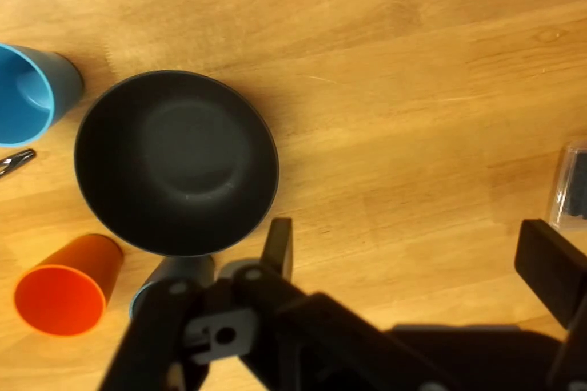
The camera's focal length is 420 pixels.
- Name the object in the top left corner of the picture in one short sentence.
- It is a blue cup.
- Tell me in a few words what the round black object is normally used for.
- Holding or serving food
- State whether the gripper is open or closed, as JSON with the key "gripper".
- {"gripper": "open"}
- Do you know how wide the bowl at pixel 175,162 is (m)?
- About 0.170m.
